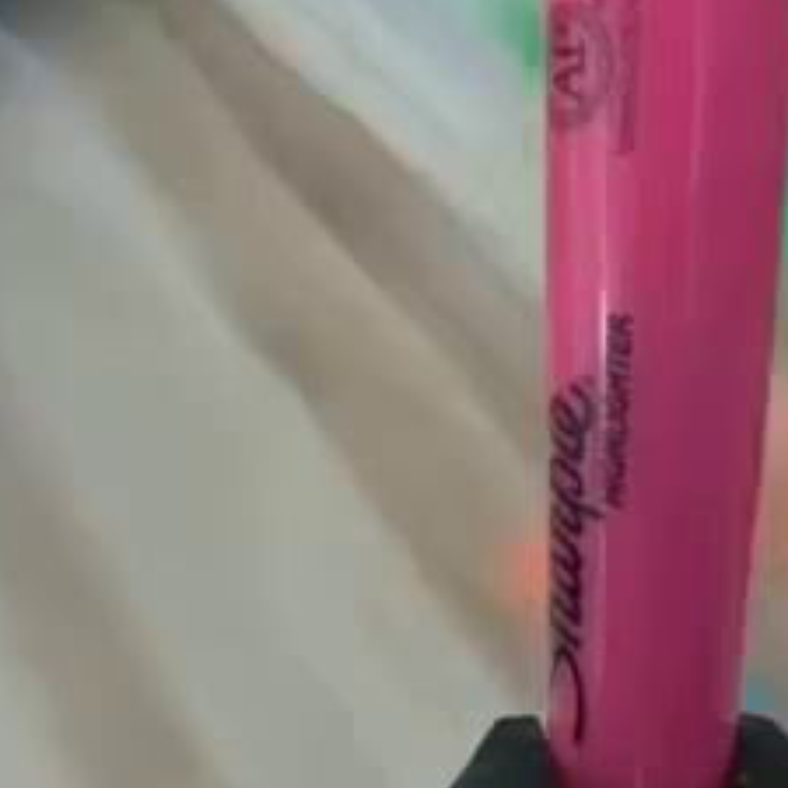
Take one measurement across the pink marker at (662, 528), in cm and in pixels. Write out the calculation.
Real size ≈ 1.5 cm
Endpoints: (549, 526), (749, 531)
Apparent size = √((749 − 549)² + (531 − 526)²) = 200 px
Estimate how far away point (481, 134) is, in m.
0.369
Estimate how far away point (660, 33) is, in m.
0.073
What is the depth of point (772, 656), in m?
0.279
